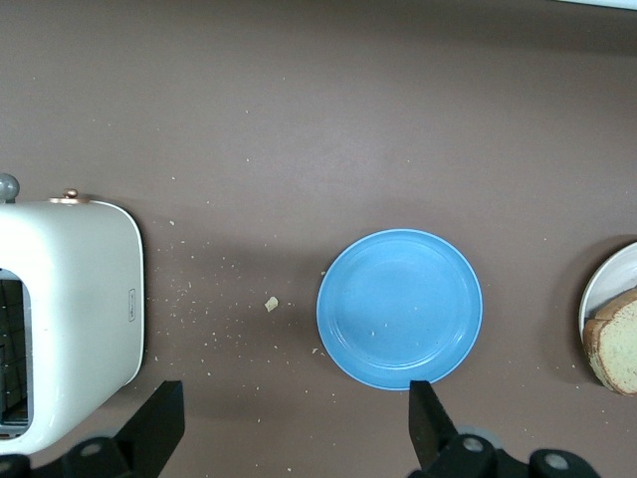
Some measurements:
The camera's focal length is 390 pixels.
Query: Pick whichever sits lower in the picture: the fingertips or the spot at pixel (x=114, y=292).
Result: the fingertips
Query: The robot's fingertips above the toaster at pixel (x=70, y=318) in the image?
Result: no
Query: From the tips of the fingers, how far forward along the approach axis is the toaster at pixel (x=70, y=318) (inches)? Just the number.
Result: 6.6
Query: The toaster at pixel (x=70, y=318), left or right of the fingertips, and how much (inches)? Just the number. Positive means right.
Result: -8.3
